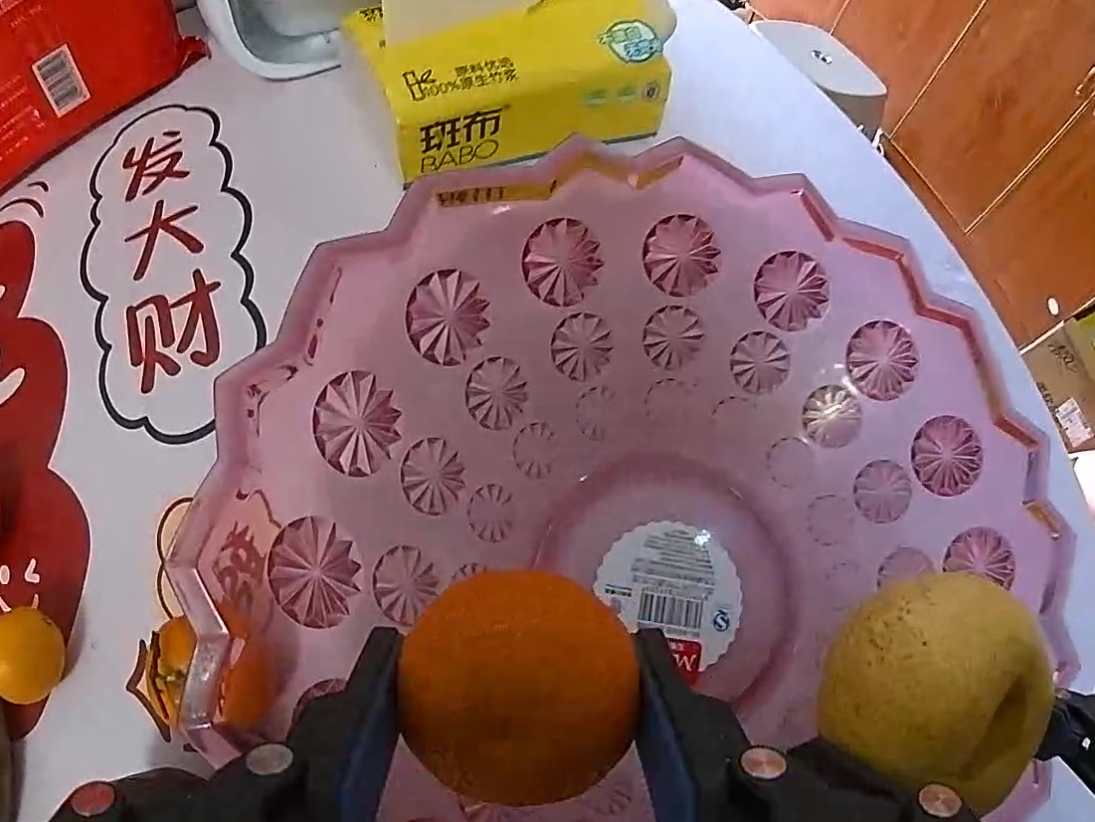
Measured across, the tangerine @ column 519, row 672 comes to 4 cm.
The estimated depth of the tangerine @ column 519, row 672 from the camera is 9 cm.
